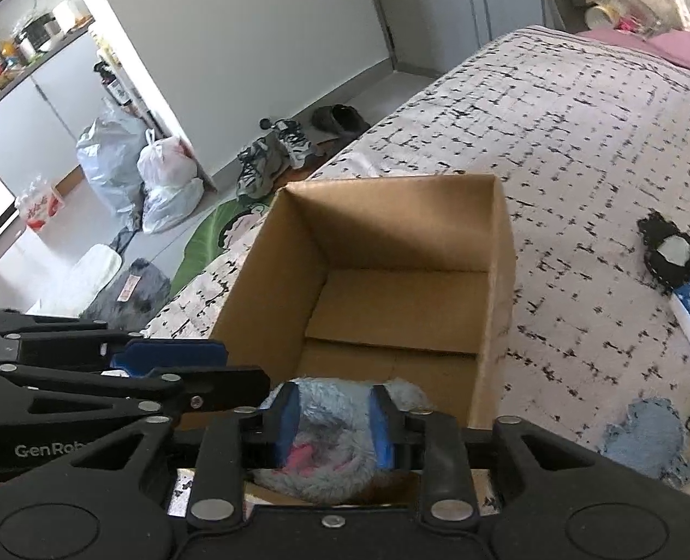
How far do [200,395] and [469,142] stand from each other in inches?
14.61

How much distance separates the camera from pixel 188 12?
969 millimetres

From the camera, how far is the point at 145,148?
3.855 feet

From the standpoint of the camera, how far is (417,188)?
0.821 ft

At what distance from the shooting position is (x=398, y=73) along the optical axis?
1.543 metres

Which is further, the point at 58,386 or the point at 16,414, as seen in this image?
the point at 58,386

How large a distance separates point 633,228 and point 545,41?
401 millimetres

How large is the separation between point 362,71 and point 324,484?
5.269ft

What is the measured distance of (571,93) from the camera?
402mm

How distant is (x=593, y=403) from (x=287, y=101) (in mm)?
1403

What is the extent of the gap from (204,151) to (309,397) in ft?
4.070

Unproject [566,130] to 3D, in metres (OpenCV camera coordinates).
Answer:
(0.242, -0.165, 0.375)

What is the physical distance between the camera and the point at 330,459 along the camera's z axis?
7.61 inches

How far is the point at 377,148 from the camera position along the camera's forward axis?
1.401 feet

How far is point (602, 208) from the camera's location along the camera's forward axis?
0.301 m

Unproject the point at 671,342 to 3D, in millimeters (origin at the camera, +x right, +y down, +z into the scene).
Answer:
(224, 40, 210)

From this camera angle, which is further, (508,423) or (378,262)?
(378,262)

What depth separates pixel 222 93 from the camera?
1.191m

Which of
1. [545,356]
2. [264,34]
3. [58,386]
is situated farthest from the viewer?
[264,34]

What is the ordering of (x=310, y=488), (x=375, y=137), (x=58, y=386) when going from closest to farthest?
(x=58, y=386), (x=310, y=488), (x=375, y=137)

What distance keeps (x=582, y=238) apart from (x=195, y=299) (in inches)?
13.56

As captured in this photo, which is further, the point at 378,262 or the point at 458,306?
the point at 378,262

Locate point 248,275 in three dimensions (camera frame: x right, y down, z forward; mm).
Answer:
(-62, -3, 254)
